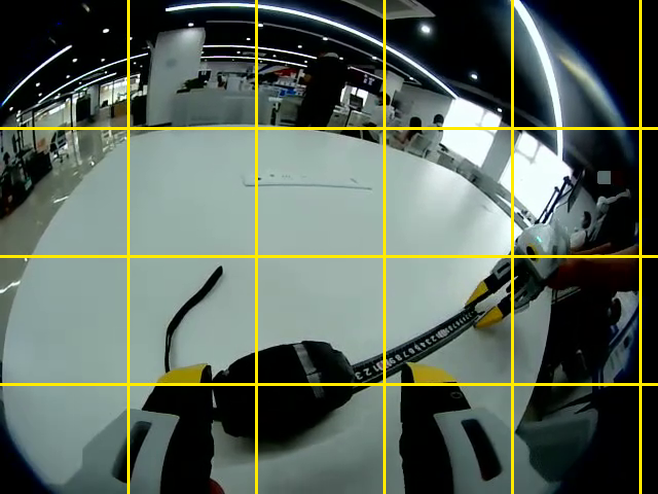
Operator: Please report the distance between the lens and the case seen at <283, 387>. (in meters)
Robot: Approx. 0.086 m.
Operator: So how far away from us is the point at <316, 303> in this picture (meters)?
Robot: Approx. 0.238 m.
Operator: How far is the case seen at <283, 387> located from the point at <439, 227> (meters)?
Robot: Approx. 0.518 m.
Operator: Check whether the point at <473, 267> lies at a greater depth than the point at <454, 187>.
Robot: No.
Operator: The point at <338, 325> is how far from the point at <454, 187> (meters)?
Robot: Approx. 1.073 m.
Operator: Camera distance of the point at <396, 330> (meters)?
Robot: Approx. 0.235 m.
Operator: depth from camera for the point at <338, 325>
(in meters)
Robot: Approx. 0.223 m.
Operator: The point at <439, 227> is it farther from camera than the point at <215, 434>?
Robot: Yes.
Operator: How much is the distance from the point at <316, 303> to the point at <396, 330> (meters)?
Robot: Approx. 0.100 m.
